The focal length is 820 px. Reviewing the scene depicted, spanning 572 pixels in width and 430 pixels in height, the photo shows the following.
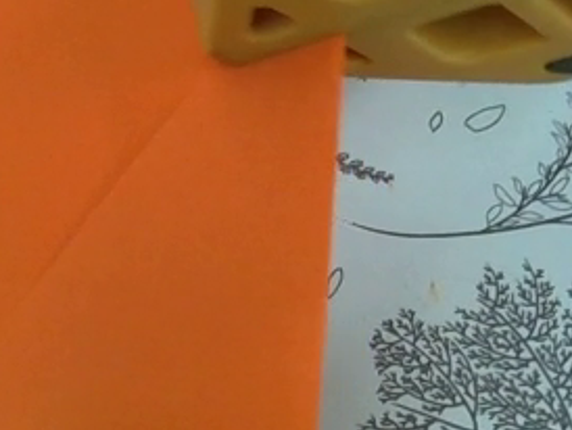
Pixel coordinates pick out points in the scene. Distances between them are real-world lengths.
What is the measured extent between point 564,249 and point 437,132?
0.099ft

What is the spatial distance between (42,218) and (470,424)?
75mm

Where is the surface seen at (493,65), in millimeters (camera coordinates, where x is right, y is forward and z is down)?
(21, 85, -15)

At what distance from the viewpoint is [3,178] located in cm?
11.7

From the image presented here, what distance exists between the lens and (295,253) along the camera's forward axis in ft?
0.284

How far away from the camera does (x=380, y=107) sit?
0.519ft

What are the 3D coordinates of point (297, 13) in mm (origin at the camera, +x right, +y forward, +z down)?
(1, 74, -18)

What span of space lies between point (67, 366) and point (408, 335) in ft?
0.198

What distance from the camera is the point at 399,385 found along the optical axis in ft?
0.454

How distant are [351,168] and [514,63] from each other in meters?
0.070

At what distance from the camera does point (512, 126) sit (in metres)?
0.158

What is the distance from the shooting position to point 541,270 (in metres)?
0.148

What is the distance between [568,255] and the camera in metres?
0.149

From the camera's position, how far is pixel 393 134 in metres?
0.156

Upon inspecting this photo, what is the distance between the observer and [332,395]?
0.450 feet

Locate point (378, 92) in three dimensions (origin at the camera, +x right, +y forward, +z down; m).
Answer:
(0.017, 0.159, -0.023)

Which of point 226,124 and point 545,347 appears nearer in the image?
point 226,124

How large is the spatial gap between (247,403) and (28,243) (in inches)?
1.65

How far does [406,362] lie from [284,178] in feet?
0.207
